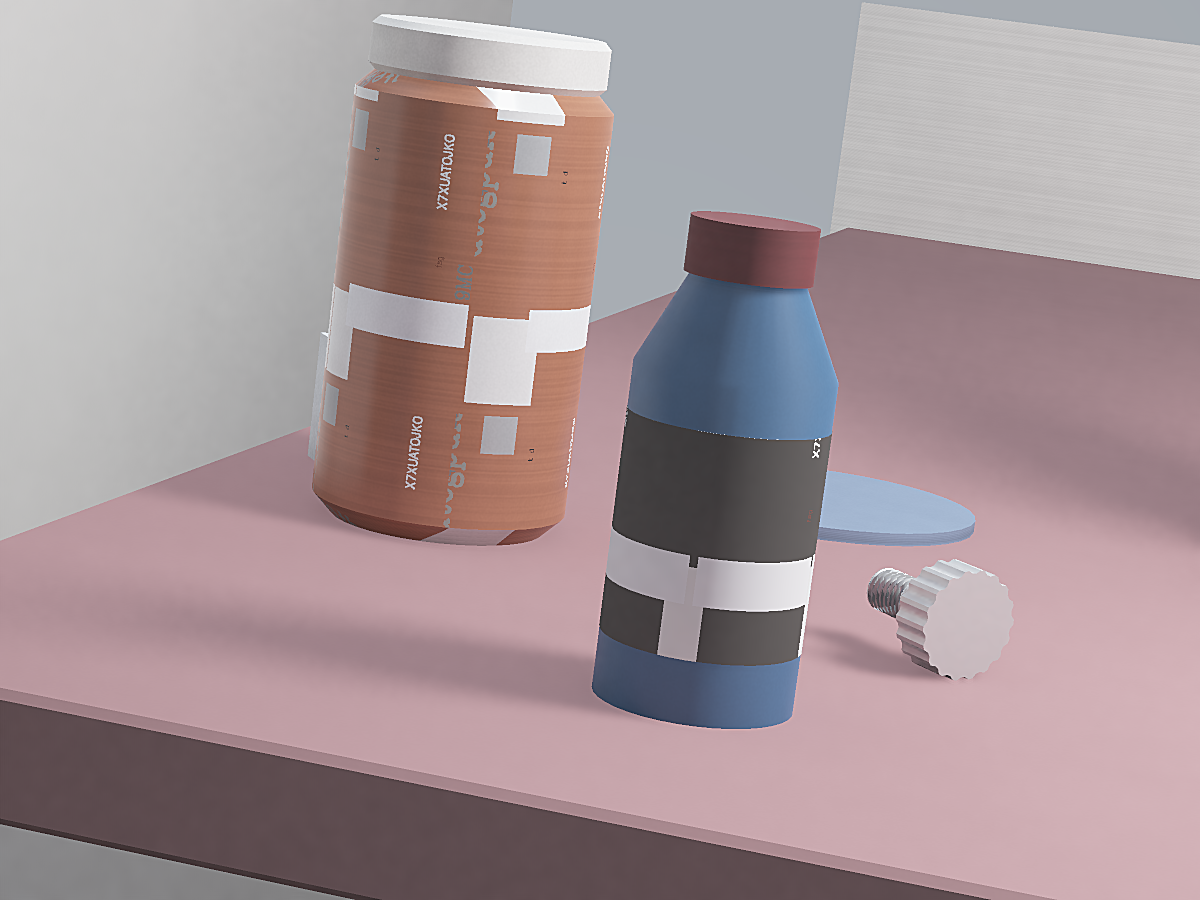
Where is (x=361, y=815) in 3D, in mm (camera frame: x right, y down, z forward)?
(-49, 75, 584)

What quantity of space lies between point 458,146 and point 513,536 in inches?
4.43

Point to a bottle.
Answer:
(720, 485)

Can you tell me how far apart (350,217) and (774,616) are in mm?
215

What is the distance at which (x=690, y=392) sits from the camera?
2.067 feet

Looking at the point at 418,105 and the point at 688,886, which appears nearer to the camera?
the point at 688,886

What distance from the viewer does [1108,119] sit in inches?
74.42

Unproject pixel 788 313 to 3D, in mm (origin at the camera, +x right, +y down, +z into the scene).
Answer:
(42, -31, 635)

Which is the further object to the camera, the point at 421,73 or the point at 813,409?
the point at 421,73

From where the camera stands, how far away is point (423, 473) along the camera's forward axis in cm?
78.7

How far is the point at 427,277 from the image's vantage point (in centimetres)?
77.8

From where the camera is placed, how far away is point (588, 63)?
0.784 meters

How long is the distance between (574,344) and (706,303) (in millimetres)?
170

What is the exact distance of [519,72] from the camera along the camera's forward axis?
77.2 cm

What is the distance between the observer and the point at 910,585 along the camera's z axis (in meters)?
0.713

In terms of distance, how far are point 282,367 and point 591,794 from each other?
3.666ft

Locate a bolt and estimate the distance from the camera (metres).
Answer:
[946, 616], 0.708 metres

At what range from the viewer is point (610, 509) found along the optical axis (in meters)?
0.875

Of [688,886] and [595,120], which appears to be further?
[595,120]
